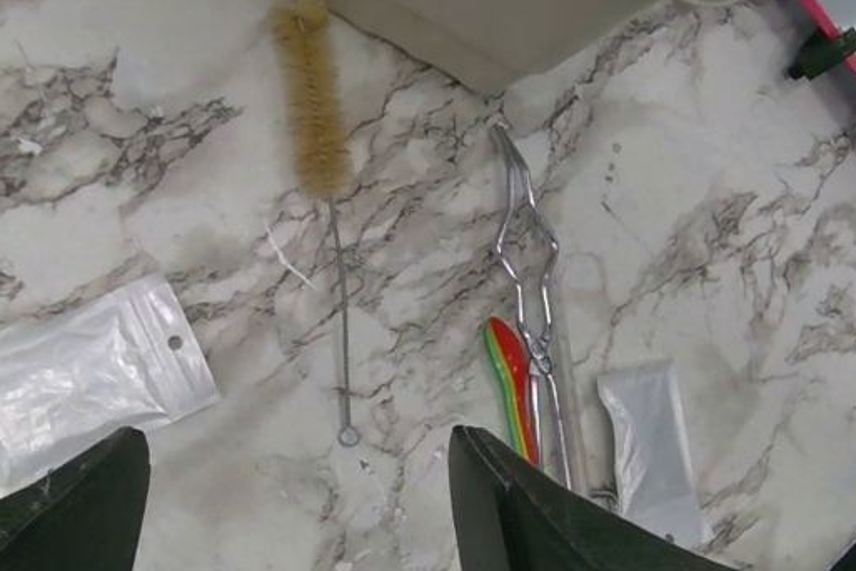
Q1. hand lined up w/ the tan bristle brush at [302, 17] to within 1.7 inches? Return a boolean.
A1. True

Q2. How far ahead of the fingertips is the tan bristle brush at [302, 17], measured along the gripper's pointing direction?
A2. 24.6 centimeters or so.

